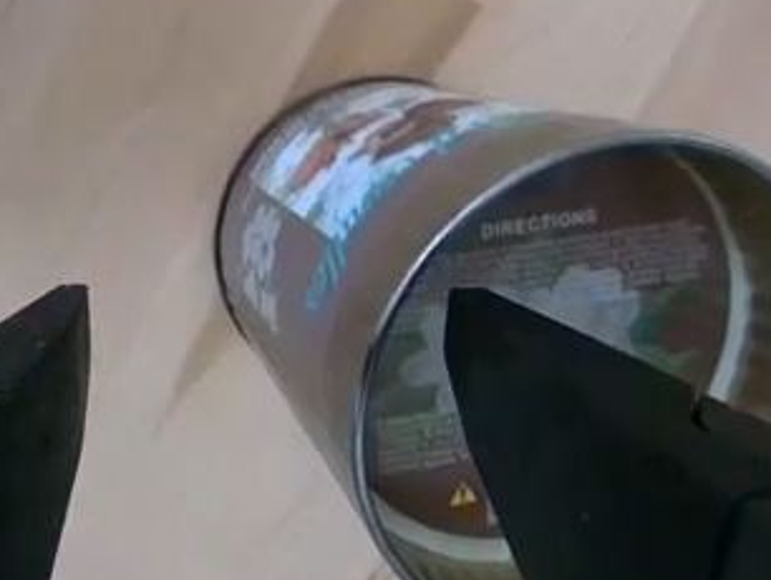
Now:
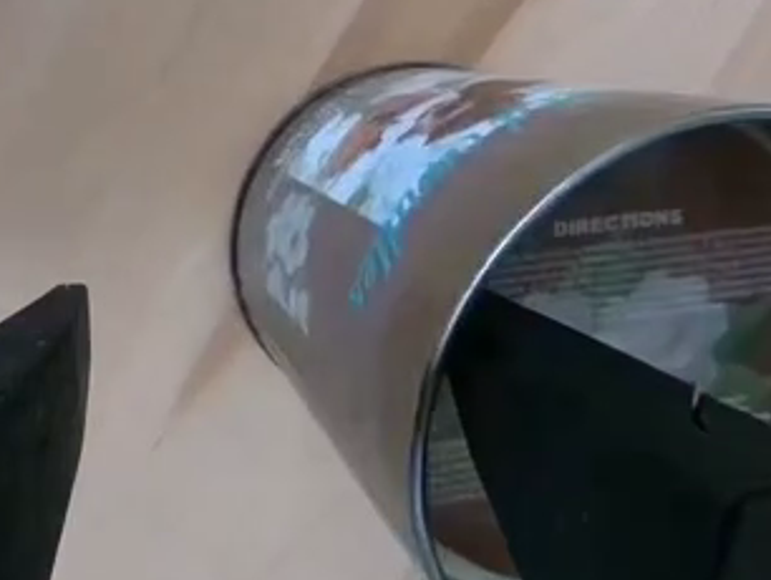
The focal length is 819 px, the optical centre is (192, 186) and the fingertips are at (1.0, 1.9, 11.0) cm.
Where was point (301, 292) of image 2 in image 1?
[269, 296]
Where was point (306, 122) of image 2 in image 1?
[277, 136]
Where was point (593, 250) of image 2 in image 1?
[518, 249]
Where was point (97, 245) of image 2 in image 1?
[97, 248]
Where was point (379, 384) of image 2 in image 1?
[329, 381]
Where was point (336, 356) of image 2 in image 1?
[298, 354]
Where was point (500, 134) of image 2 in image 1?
[429, 157]
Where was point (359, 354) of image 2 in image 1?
[314, 353]
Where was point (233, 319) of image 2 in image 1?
[220, 314]
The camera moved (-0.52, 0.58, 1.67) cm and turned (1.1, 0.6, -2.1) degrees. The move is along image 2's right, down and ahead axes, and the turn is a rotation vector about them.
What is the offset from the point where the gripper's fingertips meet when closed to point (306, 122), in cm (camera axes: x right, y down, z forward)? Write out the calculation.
In image 1: (277, 136)
Lens distortion: small
Without the rotation = (277, 136) rotated by (-1.1, -0.6, 2.1) degrees = (270, 155)
Disparity in x = 270 - 306 = -36 px
Pixels from centre = 270 - 192 = 78 px
Depth = (focal length × move right - pixels from centre × move ahead) / disparity = (819 × (-0.52) - 78 × 1.67) / (-36) = (-425.88 - 130.26) / (-36) = -556.14 / (-36) = 15.4 cm
Right of the camera = (x - centre x) × depth / focal length = (306 - 192) × 15.4 / 819 = 2.1 cm
Down from the camera = (y - centre y) × depth / focal length = (122 - 186) × 15.4 / 819 = -1.2 cm
Offset = (right, down, depth) - fingertips = (2.1, -1.2, 15.4) - (1.0, 1.9, 11.0) = (1.1, -3.1, 4.4) cm
Between the fingers? no
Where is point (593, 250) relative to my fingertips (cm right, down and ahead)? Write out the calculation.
In image 1: (518, 249)
Lens distortion: small
Without the rotation = (518, 249) rotated by (-1.1, -0.6, 2.1) degrees = (506, 276)
Disparity in x = 506 - 593 = -87 px
Pixels from centre = 506 - 192 = 314 px
Depth = (focal length × move right - pixels from centre × move ahead) / disparity = (819 × (-0.52) - 314 × 1.67) / (-87) = (-425.88 - 524.38) / (-87) = -950.26 / (-87) = 10.9 cm
Right of the camera = (x - centre x) × depth / focal length = (593 - 192) × 10.9 / 819 = 5.3 cm
Down from the camera = (y - centre y) × depth / focal length = (250 - 186) × 10.9 / 819 = 0.9 cm
Offset = (right, down, depth) - fingertips = (5.3, 0.9, 10.9) - (1.0, 1.9, 11.0) = (4.3, -1.0, -0.1) cm
Between the fingers? maybe
